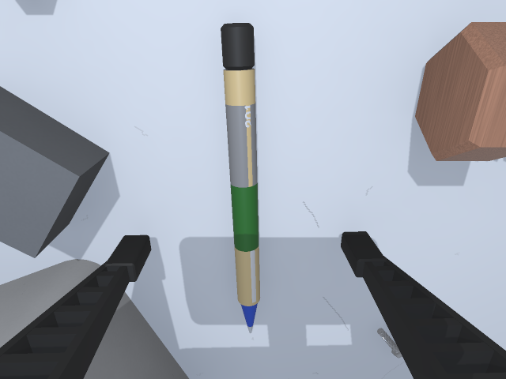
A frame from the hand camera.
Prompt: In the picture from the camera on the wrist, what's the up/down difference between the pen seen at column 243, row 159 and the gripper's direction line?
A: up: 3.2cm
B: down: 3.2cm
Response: A

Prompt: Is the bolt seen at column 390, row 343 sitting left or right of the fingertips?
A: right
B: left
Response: A

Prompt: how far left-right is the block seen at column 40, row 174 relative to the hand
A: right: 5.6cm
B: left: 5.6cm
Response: B

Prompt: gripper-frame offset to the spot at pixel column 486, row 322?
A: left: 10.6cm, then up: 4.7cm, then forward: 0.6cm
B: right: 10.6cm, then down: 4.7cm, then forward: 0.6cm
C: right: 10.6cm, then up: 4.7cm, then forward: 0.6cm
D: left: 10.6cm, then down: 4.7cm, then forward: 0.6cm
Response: B

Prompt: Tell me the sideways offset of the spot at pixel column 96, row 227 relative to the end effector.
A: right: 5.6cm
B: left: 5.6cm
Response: B

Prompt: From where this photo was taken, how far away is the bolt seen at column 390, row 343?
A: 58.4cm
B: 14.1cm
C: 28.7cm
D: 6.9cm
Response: B

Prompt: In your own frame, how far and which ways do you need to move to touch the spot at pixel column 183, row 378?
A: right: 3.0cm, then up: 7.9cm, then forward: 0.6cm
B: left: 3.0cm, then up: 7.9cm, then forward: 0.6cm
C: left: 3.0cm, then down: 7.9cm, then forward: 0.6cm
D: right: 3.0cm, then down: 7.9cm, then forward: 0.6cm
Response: C

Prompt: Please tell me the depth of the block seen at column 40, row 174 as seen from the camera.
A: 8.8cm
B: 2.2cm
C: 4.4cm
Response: A

